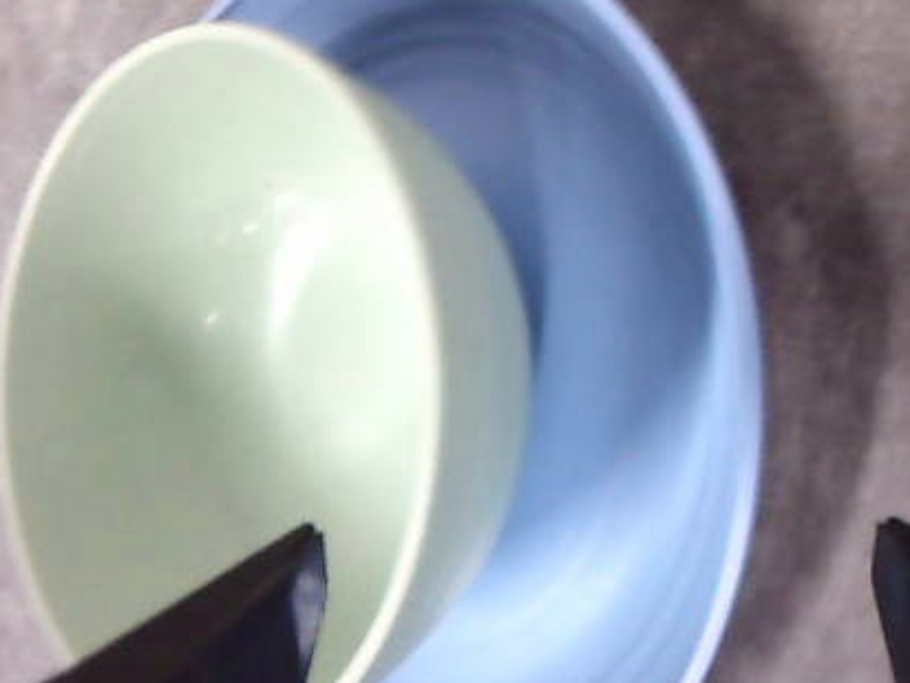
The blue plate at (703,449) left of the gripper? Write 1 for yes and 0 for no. 0
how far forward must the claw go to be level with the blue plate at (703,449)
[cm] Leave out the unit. 6.0
